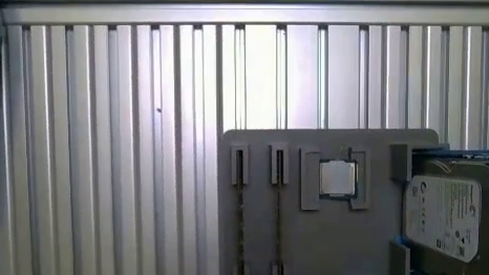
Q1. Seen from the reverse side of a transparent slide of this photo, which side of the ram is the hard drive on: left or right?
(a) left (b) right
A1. (a)

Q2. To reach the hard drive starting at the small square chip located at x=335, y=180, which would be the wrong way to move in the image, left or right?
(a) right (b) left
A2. (b)

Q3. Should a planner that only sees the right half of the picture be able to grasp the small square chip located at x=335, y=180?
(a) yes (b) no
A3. (a)

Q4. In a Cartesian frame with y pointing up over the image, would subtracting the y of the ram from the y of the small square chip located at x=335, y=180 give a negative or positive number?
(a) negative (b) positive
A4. (b)

